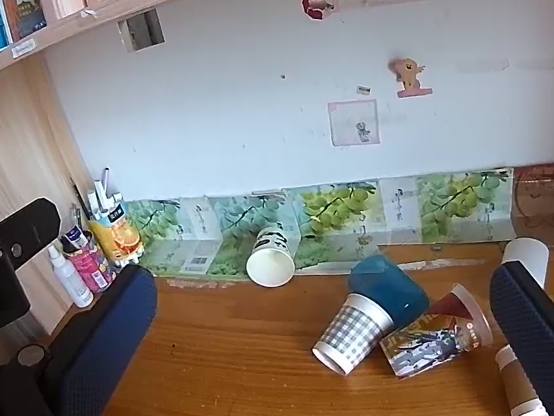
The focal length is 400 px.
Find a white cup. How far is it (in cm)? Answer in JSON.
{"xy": [271, 256], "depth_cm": 59.5}
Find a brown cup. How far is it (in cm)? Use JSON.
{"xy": [518, 390], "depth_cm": 33.3}
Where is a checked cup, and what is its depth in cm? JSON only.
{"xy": [352, 331], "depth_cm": 43.5}
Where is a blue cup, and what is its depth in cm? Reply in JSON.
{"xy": [387, 284], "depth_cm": 48.9}
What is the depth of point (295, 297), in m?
0.580
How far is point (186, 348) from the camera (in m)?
0.512
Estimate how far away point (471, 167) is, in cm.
59.9
